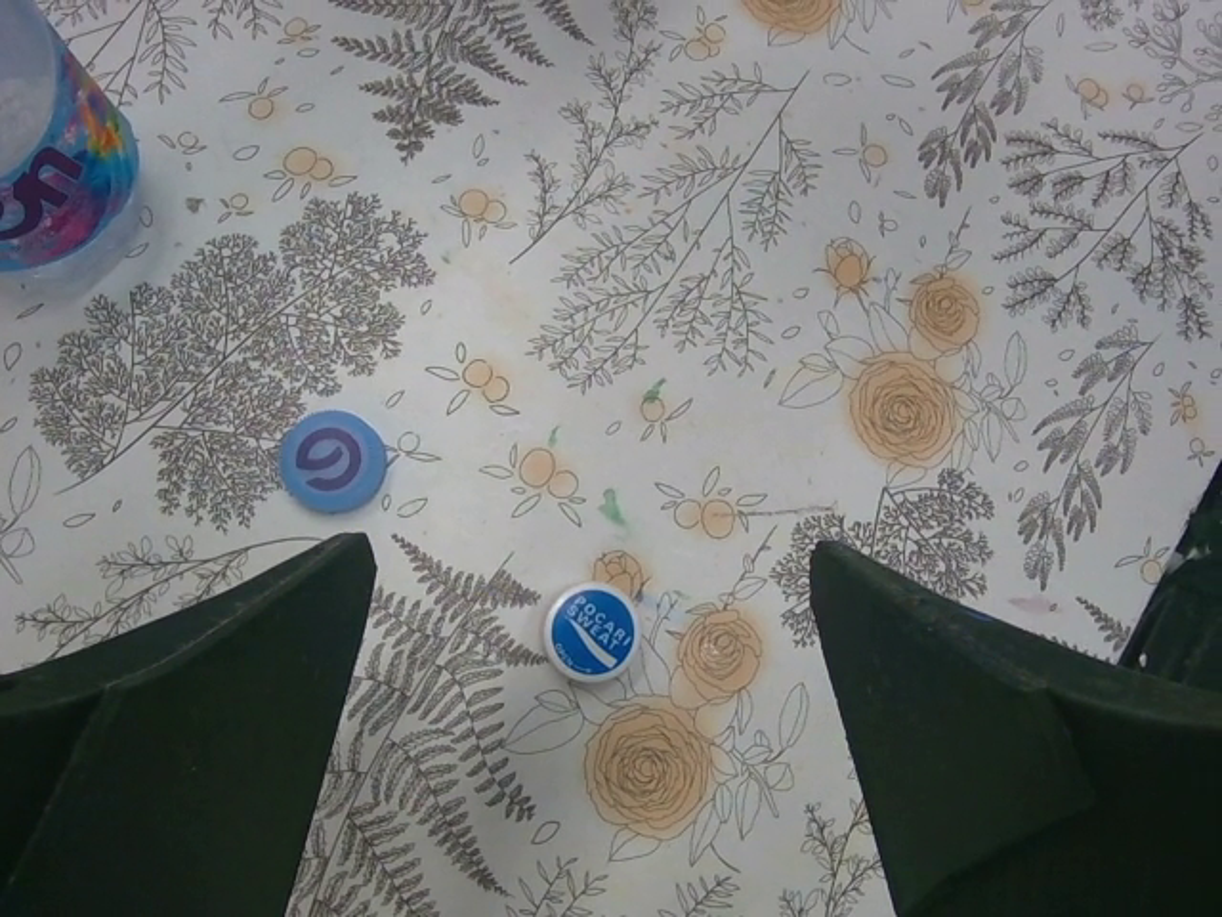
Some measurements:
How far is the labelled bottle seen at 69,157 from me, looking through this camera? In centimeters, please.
19.0 centimeters.
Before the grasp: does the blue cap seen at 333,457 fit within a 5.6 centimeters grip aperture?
Yes.
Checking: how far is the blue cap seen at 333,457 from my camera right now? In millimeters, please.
226 millimeters.
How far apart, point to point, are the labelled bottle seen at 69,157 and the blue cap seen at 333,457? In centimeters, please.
10.1 centimeters.
